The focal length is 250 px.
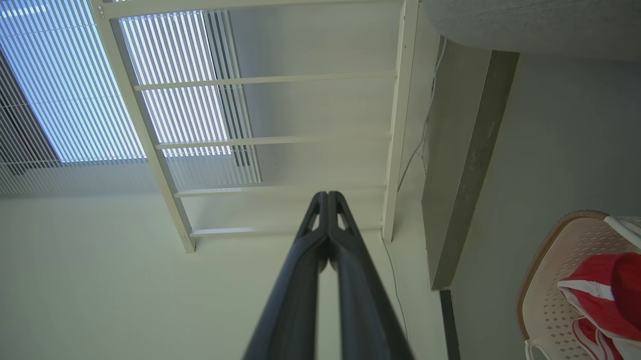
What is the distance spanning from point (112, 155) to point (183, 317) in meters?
0.761

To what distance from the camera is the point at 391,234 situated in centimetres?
104.4

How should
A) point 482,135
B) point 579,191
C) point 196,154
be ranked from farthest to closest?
point 196,154 > point 482,135 > point 579,191

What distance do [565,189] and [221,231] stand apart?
3.436 ft

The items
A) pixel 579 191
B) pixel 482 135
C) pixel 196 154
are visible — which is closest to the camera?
pixel 579 191

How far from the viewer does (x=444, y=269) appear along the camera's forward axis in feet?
3.029

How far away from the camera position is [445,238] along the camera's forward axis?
0.885 meters

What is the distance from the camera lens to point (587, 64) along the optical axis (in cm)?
38.1

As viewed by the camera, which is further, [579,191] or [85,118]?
[85,118]

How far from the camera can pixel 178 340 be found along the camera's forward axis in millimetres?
895

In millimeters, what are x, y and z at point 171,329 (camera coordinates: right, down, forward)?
(-564, 573, 907)

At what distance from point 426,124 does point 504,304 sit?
576 millimetres

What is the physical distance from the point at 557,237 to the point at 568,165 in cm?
15.5

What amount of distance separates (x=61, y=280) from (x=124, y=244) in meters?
0.284

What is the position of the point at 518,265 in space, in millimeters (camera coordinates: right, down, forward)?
(475, 208, 573)

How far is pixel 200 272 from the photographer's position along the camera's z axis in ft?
3.214

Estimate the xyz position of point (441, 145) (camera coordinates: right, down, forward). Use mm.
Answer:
(376, -104, 758)

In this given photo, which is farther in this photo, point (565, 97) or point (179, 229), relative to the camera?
point (179, 229)

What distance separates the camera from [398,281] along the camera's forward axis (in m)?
1.000

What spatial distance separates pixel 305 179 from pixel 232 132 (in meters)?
0.342

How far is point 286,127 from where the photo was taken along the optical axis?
891mm

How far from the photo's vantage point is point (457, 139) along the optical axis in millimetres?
706
